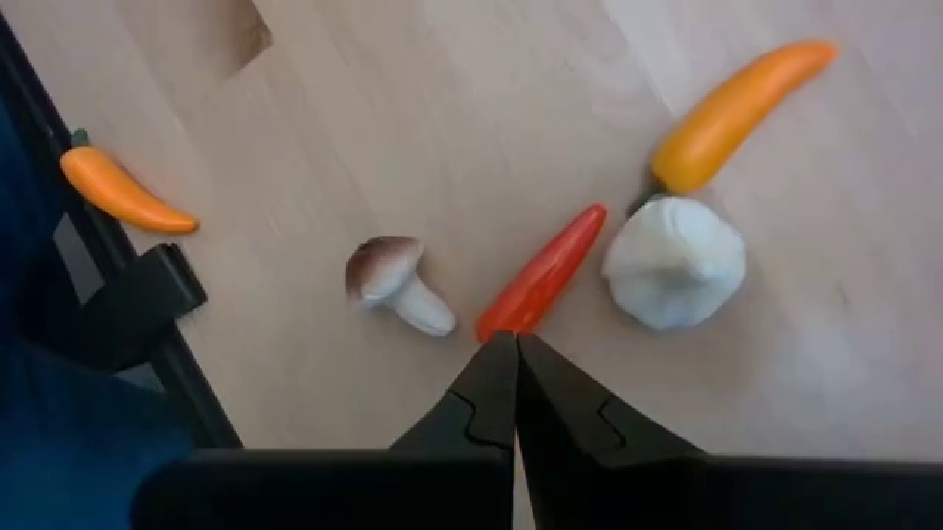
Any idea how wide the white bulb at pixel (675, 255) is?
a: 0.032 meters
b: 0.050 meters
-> a: 0.032 meters
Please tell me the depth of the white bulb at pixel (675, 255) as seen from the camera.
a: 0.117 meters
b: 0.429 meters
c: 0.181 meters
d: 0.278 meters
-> a: 0.117 meters
